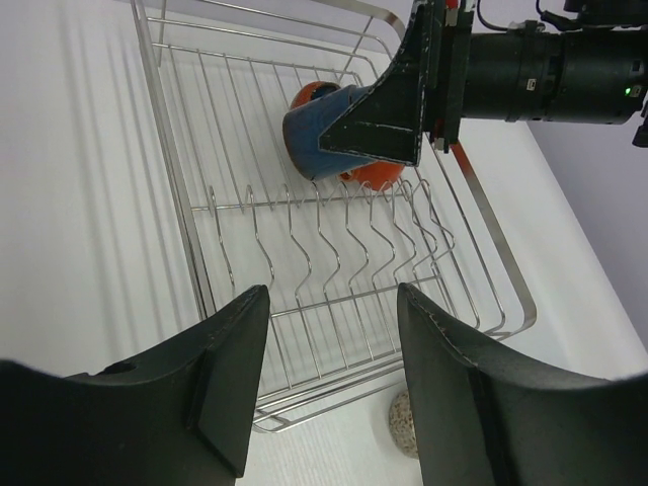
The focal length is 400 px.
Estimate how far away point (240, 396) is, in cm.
10.7
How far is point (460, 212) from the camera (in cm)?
54.6
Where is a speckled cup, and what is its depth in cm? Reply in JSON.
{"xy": [401, 420], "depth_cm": 37.4}
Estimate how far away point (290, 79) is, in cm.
50.9
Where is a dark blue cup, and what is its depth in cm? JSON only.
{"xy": [307, 122], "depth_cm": 32.1}
